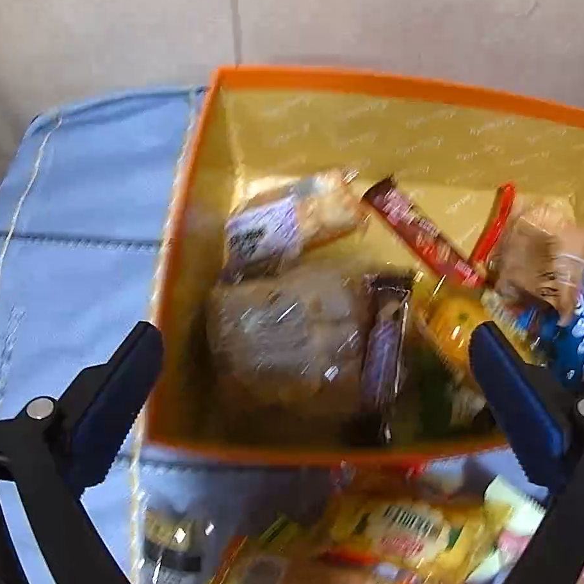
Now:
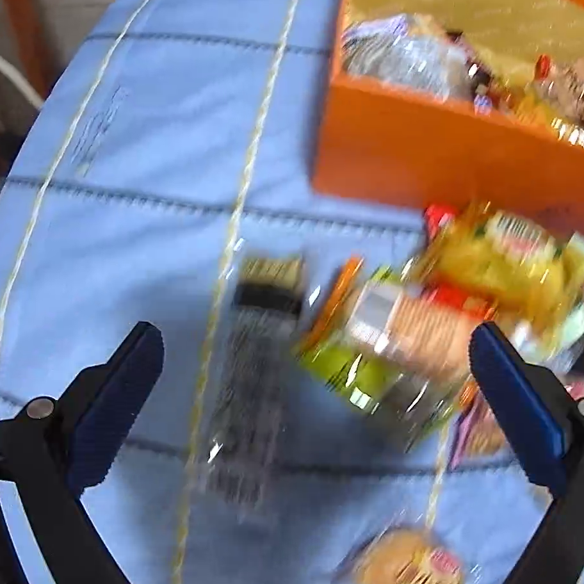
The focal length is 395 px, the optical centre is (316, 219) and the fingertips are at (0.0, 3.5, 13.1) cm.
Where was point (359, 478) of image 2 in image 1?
out of view
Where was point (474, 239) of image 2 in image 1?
[356, 531]
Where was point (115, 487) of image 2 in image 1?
out of view
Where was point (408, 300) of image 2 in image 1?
[292, 572]
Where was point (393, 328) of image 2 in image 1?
out of view
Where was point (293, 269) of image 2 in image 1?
[186, 535]
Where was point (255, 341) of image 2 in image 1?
out of view
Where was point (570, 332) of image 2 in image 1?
[479, 576]
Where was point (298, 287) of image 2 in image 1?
[193, 550]
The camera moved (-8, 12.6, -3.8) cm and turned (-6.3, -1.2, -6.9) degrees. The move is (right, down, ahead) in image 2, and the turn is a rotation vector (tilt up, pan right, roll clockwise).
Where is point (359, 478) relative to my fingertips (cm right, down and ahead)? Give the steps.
Match in image 1: out of view, so can't triangulate
Depth: about 20.3 cm
Right of the camera: about 2.6 cm
Down from the camera: about 15.8 cm
Offset = (right, down, depth) - fingertips = (2.6, 15.8, 20.3) - (0.0, 3.5, 13.1) = (2.6, 12.3, 7.2) cm
Between the fingers? no
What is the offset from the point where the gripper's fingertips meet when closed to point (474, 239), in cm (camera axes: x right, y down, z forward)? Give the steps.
Match in image 1: (356, 531)
Lens distortion: too large to triangulate
Depth: about 20.5 cm
Right of the camera: about 8.7 cm
Down from the camera: about 1.1 cm
Offset = (right, down, depth) - fingertips = (8.7, 1.1, 20.5) - (0.0, 3.5, 13.1) = (8.7, -2.4, 7.4) cm
Between the fingers? no
